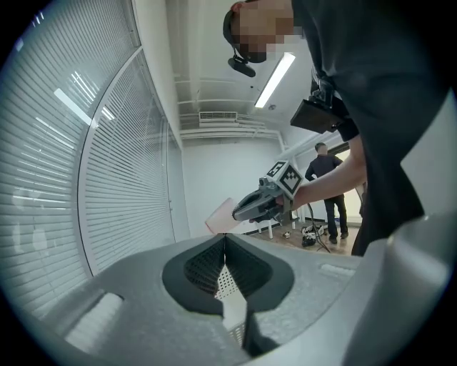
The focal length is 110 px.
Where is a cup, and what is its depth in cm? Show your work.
Pixel: (220, 215)
Edge pixels: (216, 209), (233, 228)
Size in the image = √((233 − 216)² + (228 − 209)²) = 25 px
True size ≈ 6.9 cm
Distance from the camera = focal length × true size / size in the image = 110 × 6.9 / 25 = 30.4 cm
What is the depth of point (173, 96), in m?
1.666
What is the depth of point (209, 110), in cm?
258.6
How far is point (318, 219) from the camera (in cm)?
245.2
